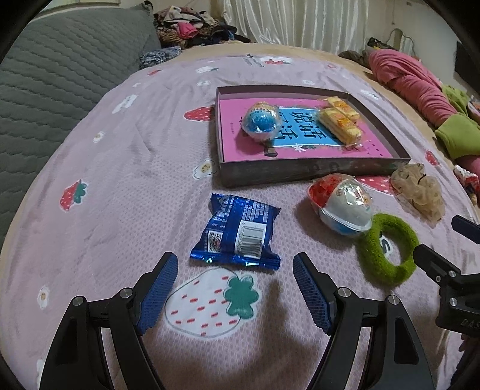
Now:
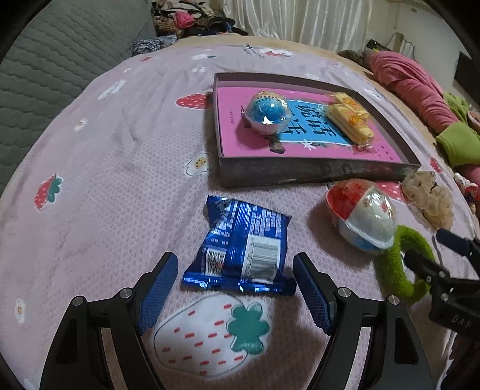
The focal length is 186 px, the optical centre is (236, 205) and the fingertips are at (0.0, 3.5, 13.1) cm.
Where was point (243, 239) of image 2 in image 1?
[237, 224]
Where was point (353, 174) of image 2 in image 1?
[340, 170]
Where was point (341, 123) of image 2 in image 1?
[331, 126]
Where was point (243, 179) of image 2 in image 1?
[241, 179]
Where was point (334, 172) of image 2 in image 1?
[322, 169]
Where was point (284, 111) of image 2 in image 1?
[275, 121]
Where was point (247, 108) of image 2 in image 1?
[243, 119]
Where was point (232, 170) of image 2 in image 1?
[231, 172]
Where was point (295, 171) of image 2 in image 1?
[285, 171]
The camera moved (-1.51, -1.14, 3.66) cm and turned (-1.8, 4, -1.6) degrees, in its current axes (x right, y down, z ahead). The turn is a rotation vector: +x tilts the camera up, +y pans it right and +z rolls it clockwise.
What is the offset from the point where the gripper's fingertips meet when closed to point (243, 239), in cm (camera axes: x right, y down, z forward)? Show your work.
Same point in image 1: (237, 224)
Lens distortion: small
With the camera's turn undone = (237, 224) rotated by (1.8, -4, 1.6) degrees = (224, 218)
Parallax in y = 218 − 239 = -21 px
Pixels from centre = 218 − 205 = 13 px
Depth = (focal length × move down − pixels from centre × move ahead) / parallax = (186 × (-1.14) − 13 × 3.66) / (-21) = (-212.04 − 47.58) / (-21) = -259.62 / (-21) = 12.4 cm
Right of the camera = (x − centre x) × depth / focal length = (243 − 236) × 12.4 / 186 = 0.5 cm
Down from the camera = (y − centre y) × depth / focal length = (239 − 205) × 12.4 / 186 = 2.3 cm
From the fingertips = (right, down, depth) − fingertips = (0.5, 2.3, 12.4) − (0.0, 3.5, 13.1) = (0.5, -1.2, -0.7) cm
Between the fingers? maybe
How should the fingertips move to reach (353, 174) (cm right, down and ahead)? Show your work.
Same point in image 1: (340, 170)
Lens distortion: too large to triangulate
Depth by eye ≈ 17.4 cm
Right of the camera ≈ 12.9 cm
Down from the camera ≈ -3.5 cm
From the fingertips = (right, down, depth) − fingertips = (12.9, -3.5, 17.4) − (0.0, 3.5, 13.1) = (12.9, -7.0, 4.3) cm
Between the fingers? no
